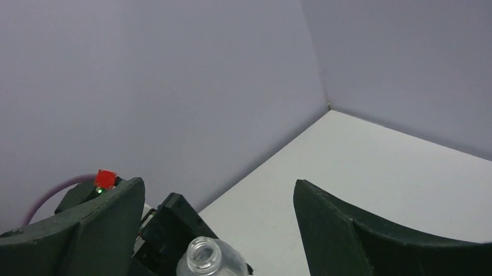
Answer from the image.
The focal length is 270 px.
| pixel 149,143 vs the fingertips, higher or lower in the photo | higher |
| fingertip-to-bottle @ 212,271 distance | 13.1cm |
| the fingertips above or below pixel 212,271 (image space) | above |
